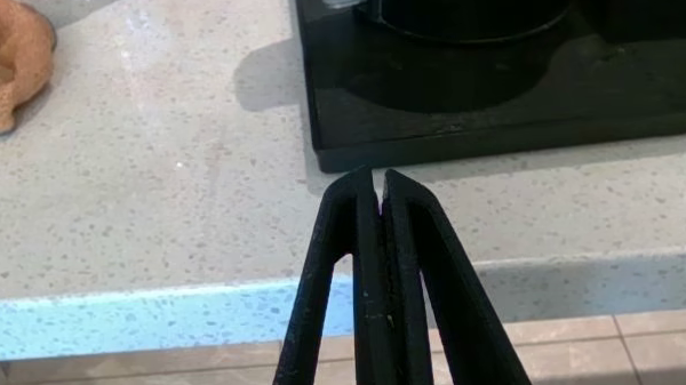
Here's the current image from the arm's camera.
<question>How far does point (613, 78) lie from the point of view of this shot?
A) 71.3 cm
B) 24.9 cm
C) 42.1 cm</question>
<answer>C) 42.1 cm</answer>
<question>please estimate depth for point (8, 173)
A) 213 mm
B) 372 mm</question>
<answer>B) 372 mm</answer>
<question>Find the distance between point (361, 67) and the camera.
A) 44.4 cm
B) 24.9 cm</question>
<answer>A) 44.4 cm</answer>
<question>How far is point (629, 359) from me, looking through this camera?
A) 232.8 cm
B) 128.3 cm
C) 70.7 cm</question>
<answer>B) 128.3 cm</answer>
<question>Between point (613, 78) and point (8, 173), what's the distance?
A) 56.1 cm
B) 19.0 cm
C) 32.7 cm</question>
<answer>C) 32.7 cm</answer>
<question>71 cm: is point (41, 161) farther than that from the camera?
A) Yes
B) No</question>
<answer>B) No</answer>
